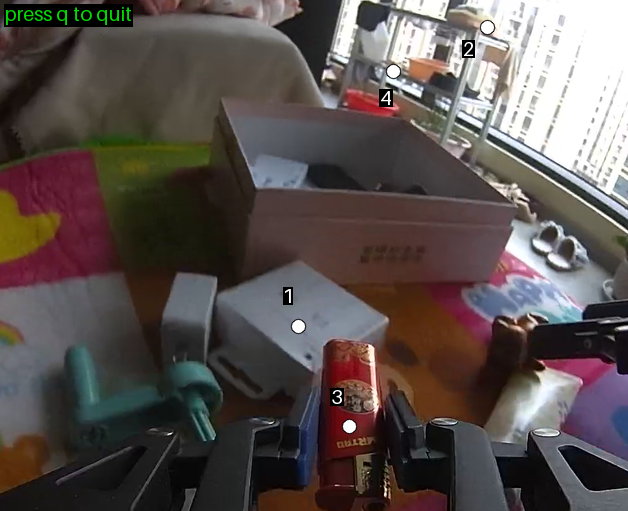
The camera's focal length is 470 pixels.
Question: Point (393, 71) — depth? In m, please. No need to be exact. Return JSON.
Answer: {"answer_m": 2.48}

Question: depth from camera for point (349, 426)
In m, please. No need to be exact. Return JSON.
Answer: {"answer_m": 0.12}

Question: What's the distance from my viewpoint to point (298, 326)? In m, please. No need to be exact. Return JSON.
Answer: {"answer_m": 0.23}

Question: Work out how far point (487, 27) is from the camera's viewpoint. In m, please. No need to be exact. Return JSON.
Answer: {"answer_m": 1.91}

